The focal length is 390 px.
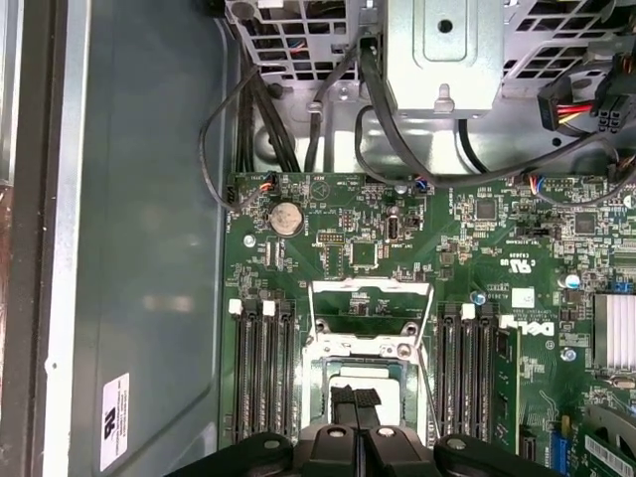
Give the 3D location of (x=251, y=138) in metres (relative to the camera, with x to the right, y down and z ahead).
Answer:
(-0.045, -0.072, 0.268)

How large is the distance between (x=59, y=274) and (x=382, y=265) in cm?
17.7

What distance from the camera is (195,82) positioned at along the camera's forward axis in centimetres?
20.3

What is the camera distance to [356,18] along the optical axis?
188mm

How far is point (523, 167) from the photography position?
0.228 meters

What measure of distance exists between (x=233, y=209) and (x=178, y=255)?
54 millimetres

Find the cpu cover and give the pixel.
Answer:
(370, 286)

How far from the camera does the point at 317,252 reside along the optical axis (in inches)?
9.70

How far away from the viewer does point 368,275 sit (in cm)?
24.3

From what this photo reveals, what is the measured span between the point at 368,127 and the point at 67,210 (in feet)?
0.651

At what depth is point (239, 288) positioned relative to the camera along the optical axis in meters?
0.250

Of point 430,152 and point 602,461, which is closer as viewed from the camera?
point 602,461

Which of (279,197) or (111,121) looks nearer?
(111,121)

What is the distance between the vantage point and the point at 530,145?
25.1cm

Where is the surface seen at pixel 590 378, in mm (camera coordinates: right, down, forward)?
(161, 79, 230)

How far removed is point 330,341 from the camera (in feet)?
0.778

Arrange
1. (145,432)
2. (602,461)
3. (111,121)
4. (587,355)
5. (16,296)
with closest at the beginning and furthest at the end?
(16,296) < (111,121) < (145,432) < (602,461) < (587,355)

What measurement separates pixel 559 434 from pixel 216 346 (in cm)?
20.9
